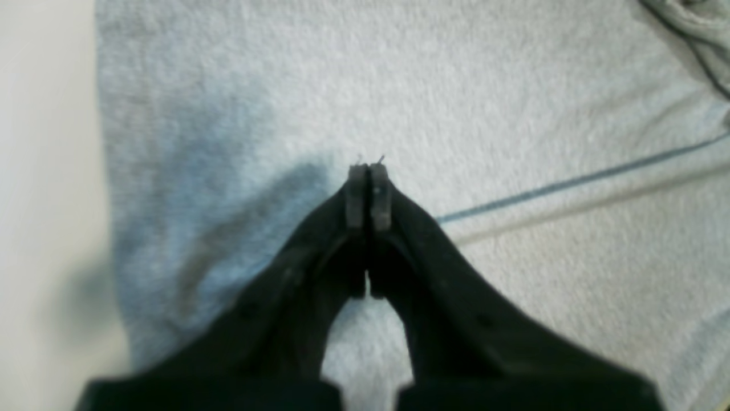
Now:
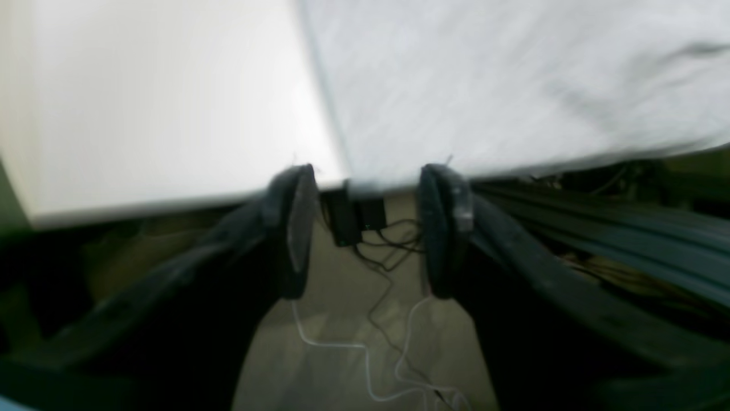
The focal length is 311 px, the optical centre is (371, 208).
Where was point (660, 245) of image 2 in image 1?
out of view
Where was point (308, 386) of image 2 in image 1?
out of view
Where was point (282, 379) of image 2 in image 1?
out of view
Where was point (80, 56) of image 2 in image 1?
out of view
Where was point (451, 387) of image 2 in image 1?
out of view
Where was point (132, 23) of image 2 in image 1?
out of view
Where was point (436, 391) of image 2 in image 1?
out of view
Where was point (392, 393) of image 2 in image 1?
out of view
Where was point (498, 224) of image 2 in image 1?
on the gripper
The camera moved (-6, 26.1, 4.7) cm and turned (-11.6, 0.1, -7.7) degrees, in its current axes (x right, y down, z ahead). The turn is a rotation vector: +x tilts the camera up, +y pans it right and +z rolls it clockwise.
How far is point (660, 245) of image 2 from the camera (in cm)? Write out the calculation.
Same point in image 1: out of view, so can't triangulate
Depth ≈ 29.8 cm
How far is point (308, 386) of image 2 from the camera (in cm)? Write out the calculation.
Same point in image 1: out of view, so can't triangulate
Depth ≈ 96.1 cm
